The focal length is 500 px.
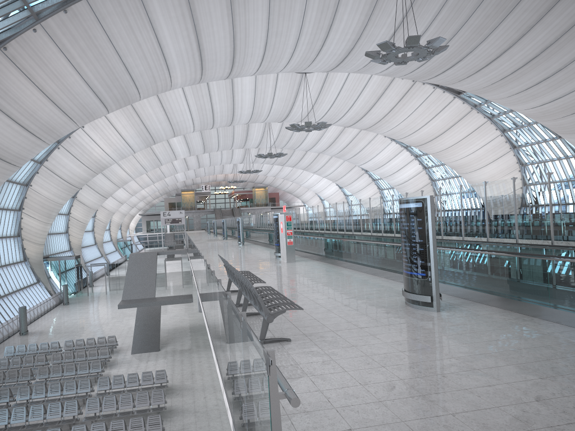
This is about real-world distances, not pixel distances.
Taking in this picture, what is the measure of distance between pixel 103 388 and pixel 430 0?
25564 mm

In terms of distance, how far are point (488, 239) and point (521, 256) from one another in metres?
3.42

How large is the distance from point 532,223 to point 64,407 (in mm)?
15490

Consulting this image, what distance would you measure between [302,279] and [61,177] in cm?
3679

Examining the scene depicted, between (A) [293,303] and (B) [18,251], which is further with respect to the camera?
(B) [18,251]

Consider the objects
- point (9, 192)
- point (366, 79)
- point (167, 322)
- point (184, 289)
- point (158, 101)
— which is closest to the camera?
point (167, 322)

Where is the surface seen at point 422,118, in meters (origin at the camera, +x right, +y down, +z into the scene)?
(13.53, -9.76, 49.88)

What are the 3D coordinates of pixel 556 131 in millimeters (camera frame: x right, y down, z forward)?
(21789, -6793, 40298)

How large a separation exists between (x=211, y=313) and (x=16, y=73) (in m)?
22.8

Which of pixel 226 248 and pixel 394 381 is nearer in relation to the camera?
pixel 394 381

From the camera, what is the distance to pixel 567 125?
37.8 metres

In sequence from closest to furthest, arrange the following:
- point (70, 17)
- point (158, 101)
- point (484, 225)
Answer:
point (484, 225)
point (70, 17)
point (158, 101)

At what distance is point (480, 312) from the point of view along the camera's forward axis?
7799mm

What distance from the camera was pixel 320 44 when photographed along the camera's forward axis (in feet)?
100.0

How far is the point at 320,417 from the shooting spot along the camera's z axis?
160 inches

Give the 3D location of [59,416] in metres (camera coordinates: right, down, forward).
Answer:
(-7.59, 6.69, 16.60)

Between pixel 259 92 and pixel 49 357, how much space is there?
1111 inches

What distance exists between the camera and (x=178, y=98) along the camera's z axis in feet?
141

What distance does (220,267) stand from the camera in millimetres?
18221

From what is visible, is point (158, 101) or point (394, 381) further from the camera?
point (158, 101)

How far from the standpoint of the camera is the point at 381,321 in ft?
24.7

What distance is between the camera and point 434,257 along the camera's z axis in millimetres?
8007

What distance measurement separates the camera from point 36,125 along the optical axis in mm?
27211
